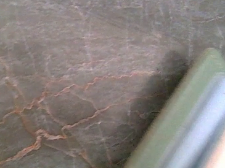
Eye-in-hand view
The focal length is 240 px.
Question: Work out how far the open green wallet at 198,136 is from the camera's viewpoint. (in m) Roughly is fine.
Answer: Around 0.12 m

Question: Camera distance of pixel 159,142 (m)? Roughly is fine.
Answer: Around 0.12 m

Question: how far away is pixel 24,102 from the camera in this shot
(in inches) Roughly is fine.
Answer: Around 4 in

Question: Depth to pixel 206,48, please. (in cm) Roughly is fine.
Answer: Around 14 cm

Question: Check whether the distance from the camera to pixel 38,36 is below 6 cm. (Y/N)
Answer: N

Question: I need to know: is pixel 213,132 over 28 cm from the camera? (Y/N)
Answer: N

